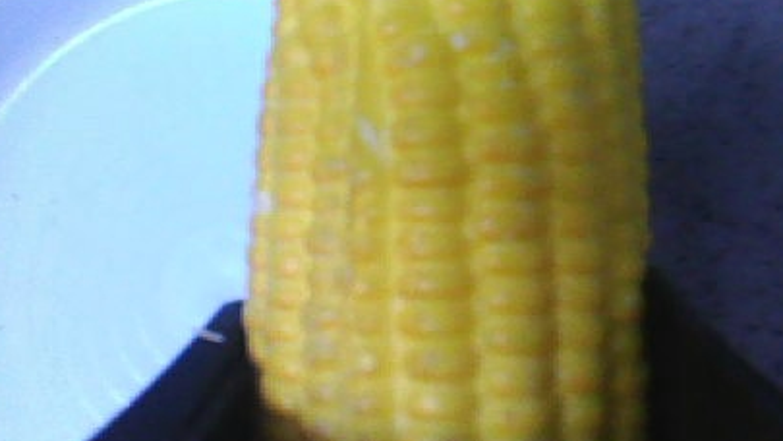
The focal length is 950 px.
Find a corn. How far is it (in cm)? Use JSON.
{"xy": [449, 250], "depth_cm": 8.9}
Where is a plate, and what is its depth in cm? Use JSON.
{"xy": [45, 217], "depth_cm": 24.8}
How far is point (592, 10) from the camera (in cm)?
10.1
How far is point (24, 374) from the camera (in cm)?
23.9
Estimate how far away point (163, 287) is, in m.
0.238
